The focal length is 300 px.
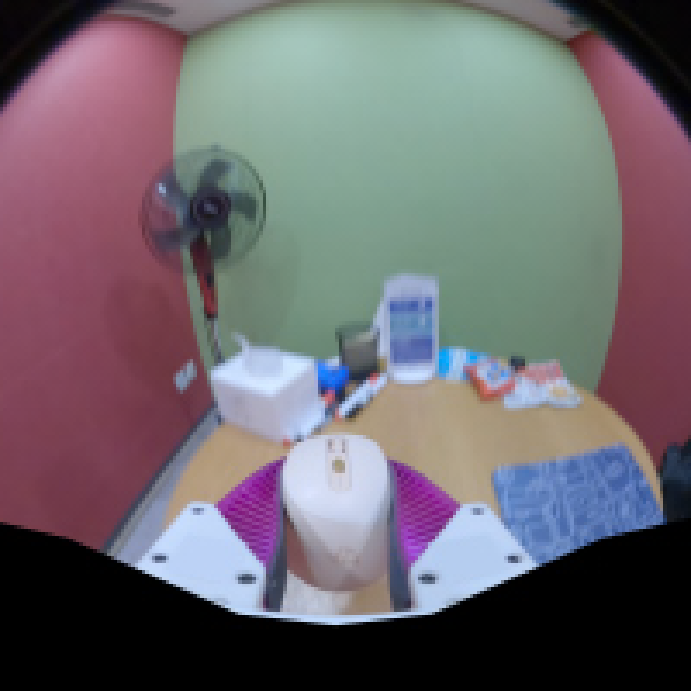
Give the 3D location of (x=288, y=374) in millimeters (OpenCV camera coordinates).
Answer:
(-88, 45, 460)

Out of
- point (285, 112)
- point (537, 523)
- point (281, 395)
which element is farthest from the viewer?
point (285, 112)

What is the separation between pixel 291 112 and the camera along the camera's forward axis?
40.39 inches

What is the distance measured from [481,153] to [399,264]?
66.0cm

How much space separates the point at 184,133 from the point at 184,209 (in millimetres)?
786

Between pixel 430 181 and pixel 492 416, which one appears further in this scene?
pixel 430 181

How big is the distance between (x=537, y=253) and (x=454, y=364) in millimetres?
962

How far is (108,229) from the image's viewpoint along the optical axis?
0.863m

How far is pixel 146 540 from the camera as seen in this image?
35.53 inches

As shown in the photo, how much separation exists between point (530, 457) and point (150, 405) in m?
1.479

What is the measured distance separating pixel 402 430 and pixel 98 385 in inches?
45.07

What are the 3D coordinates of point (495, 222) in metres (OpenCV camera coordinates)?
(0.669, -0.545, 1.142)

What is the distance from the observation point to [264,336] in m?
1.503

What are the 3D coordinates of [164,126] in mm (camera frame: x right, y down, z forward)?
(-896, -1116, 980)

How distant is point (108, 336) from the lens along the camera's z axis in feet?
3.094

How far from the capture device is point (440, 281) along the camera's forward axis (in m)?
1.297

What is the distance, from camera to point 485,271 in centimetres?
124.3

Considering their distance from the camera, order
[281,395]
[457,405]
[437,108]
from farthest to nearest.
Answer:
[437,108]
[457,405]
[281,395]

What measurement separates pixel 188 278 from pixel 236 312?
34.8 centimetres

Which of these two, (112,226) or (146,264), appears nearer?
(112,226)

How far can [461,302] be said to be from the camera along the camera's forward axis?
1324 millimetres

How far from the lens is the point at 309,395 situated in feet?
1.629
